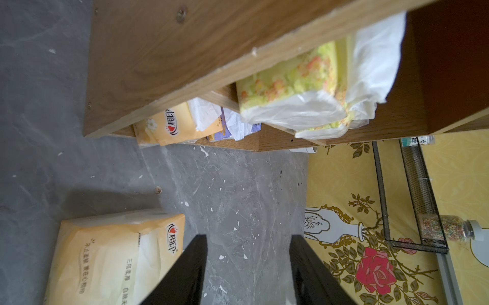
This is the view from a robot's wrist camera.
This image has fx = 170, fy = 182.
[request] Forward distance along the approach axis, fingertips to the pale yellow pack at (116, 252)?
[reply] 30 millimeters.
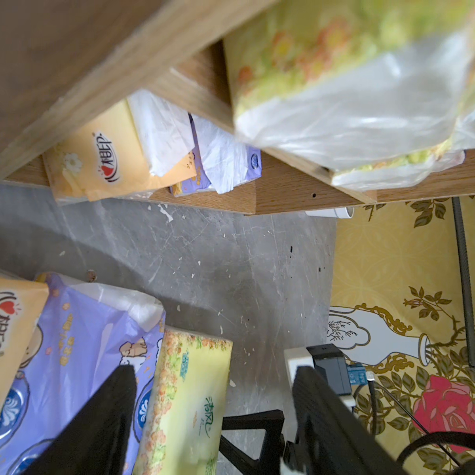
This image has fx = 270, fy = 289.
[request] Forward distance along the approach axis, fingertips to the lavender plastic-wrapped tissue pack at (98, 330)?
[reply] 61 millimeters.
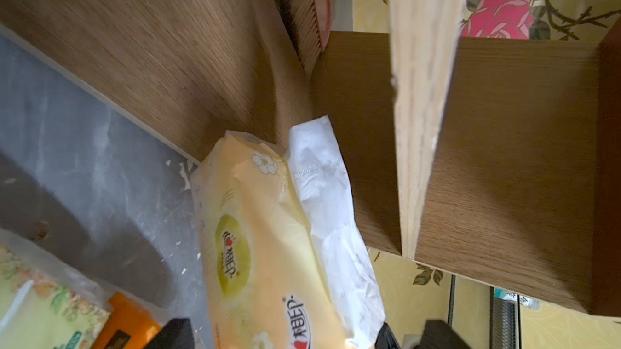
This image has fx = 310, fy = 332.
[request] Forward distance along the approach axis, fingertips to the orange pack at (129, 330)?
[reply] 36 millimeters.
